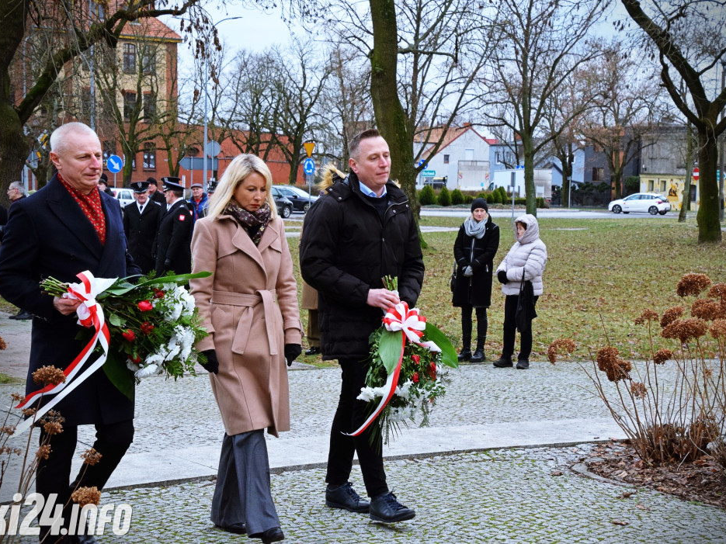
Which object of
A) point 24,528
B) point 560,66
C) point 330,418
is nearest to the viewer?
point 24,528

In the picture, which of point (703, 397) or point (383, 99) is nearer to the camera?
point (703, 397)

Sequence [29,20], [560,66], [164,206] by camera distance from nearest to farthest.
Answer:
[29,20] → [164,206] → [560,66]

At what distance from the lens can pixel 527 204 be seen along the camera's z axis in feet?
117

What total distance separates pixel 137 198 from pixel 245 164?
32.7 feet

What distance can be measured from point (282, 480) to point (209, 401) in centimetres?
293

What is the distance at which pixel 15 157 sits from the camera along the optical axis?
49.4 feet

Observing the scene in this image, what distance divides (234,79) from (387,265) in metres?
49.9

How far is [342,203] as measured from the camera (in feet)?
16.2

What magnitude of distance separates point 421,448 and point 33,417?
3.43 m

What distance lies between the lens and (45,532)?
4.02 metres

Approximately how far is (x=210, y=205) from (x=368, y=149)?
0.96 meters

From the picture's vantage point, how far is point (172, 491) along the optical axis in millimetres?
5278

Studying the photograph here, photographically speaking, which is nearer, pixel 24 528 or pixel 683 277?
pixel 24 528

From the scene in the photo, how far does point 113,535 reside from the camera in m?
4.44

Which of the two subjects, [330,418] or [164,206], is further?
[164,206]

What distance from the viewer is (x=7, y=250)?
13.1 feet

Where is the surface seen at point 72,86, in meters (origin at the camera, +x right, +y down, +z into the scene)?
(-5.57, -3.56, 16.40)

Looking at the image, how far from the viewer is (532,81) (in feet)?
106

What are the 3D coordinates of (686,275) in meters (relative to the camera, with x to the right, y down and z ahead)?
(2.24, 0.03, 5.88)

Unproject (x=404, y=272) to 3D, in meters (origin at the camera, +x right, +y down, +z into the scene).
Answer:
(0.25, 0.00, 5.15)

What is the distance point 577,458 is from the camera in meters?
6.27

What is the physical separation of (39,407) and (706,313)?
4024 millimetres
